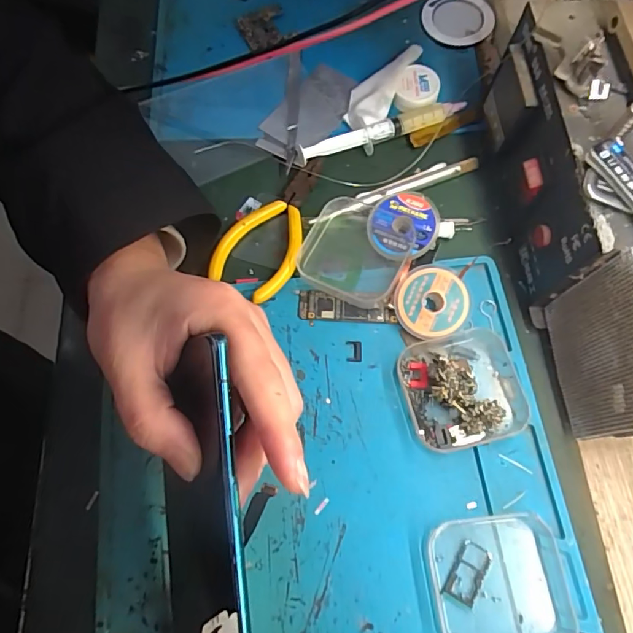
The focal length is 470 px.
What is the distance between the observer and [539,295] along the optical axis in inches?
11.26

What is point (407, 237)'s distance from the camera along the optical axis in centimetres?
30.6

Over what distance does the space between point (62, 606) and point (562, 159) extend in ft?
1.130

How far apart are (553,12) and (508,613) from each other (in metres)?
0.327

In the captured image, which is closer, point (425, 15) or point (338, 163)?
point (338, 163)

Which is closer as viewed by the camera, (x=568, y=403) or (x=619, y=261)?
(x=619, y=261)

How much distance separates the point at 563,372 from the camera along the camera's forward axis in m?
0.267

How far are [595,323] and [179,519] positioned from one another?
9.39 inches

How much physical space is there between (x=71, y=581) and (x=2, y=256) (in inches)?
44.23

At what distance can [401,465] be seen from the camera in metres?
0.267

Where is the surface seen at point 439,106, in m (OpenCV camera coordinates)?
(0.089, -0.152, 0.342)

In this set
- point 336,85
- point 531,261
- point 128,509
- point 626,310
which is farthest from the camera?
point 336,85

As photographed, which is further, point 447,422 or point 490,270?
point 490,270

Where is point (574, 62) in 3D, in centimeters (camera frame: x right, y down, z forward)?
(13.3, -13.1, 24.4)

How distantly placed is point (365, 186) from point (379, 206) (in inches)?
1.08

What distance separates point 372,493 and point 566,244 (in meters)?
0.169

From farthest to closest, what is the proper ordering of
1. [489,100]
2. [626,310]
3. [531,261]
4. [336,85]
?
[336,85]
[489,100]
[531,261]
[626,310]

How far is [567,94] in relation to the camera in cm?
25.0

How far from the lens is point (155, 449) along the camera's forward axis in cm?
19.4

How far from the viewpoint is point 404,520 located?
255 millimetres

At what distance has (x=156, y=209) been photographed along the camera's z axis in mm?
249

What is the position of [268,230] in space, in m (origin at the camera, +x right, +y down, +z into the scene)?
(-0.033, -0.058, 0.322)

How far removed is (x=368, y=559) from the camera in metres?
0.249
